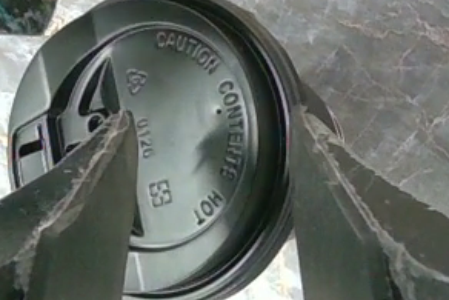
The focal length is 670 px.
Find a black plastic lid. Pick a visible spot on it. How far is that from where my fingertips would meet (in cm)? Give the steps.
Where the fingertips would meet: pixel (211, 128), depth ≈ 15.0 cm
Black plastic lid: pixel (169, 57), depth ≈ 17.8 cm
Forward = object depth - fingertip depth = 17.8 - 15.0 = 2.8 cm
Right of the fingertips ≈ -1.1 cm
Down from the fingertips ≈ -1.5 cm
Total distance = √(forward² + right² + down²) = √(2.8² + (-1.1)² + (-1.5)²) = 3.4 cm
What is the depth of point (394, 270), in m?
0.068
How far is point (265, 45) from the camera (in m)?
0.177
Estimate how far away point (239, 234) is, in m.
0.164
